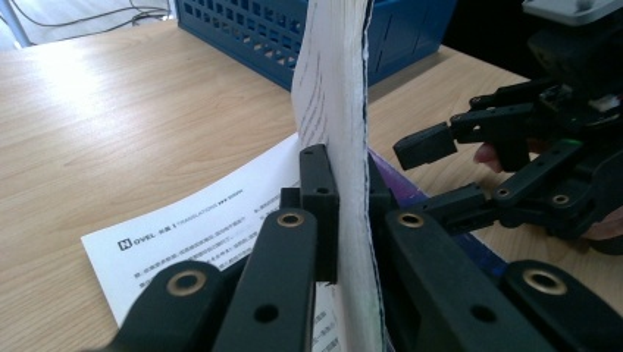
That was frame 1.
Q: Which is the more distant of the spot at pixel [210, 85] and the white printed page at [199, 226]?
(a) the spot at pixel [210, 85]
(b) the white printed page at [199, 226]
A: (a)
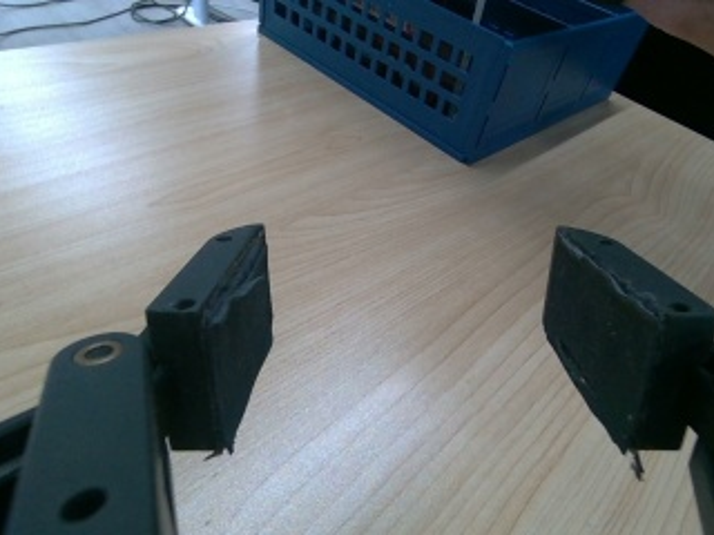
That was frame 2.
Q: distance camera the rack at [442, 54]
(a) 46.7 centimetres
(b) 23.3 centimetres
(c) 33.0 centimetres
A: (c)
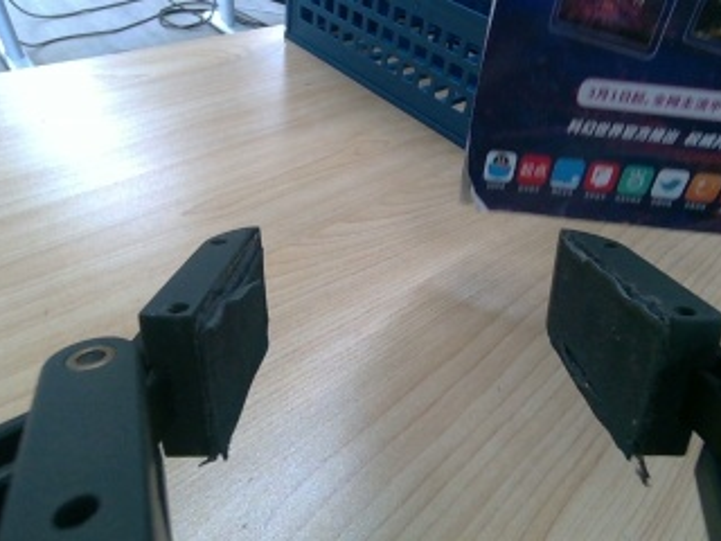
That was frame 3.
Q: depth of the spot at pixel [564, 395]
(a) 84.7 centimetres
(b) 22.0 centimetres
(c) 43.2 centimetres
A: (b)
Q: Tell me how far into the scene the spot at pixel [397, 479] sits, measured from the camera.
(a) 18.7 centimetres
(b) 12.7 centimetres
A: (a)
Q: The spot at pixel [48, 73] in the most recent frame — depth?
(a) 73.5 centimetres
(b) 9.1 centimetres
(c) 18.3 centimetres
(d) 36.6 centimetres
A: (d)
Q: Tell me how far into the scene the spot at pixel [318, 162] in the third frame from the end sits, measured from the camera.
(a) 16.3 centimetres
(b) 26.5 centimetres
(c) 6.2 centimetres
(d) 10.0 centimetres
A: (d)
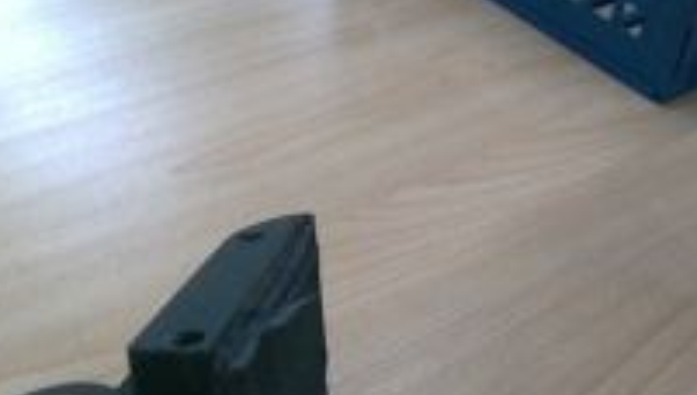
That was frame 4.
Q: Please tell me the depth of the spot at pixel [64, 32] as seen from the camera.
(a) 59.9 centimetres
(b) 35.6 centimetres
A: (b)
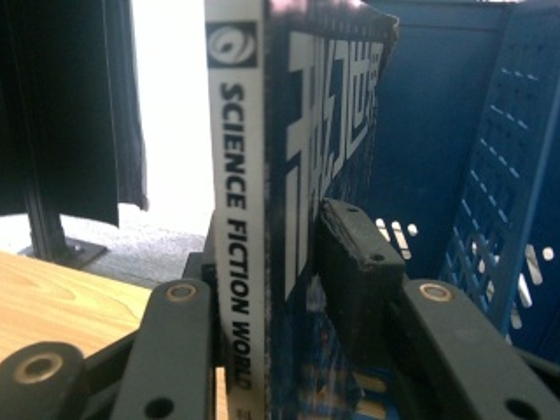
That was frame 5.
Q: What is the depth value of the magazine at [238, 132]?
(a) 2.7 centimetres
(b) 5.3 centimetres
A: (b)
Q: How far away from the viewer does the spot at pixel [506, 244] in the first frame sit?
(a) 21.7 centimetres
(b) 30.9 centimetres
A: (a)
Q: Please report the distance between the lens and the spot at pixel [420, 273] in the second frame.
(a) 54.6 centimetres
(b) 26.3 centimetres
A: (b)
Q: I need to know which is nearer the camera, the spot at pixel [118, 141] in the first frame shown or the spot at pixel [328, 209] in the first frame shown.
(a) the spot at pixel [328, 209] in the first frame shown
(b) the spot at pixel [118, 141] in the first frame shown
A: (a)
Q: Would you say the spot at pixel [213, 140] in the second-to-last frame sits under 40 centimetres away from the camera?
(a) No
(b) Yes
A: (b)
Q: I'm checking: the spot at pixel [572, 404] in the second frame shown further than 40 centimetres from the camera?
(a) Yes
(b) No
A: (b)
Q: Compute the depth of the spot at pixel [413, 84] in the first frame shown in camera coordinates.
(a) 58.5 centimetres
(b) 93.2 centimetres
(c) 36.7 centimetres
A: (c)
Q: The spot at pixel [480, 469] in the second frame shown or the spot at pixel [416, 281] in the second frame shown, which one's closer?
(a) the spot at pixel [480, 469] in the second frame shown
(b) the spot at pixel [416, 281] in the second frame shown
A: (a)
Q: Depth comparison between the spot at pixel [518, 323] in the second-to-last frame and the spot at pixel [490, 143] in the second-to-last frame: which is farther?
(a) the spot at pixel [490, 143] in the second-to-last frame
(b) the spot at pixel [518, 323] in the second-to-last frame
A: (a)
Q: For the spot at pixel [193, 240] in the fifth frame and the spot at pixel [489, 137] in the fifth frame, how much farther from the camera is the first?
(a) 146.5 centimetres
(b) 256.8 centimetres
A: (a)
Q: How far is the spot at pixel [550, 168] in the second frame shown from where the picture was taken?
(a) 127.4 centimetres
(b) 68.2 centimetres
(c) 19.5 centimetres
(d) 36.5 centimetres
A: (d)
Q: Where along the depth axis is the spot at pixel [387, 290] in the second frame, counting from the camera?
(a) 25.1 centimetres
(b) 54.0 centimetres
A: (a)
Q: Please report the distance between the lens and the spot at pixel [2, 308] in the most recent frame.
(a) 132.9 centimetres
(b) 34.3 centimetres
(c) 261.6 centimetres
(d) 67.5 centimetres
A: (b)
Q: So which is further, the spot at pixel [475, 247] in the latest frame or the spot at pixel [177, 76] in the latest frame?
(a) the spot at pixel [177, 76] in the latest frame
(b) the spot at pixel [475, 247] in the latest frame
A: (a)
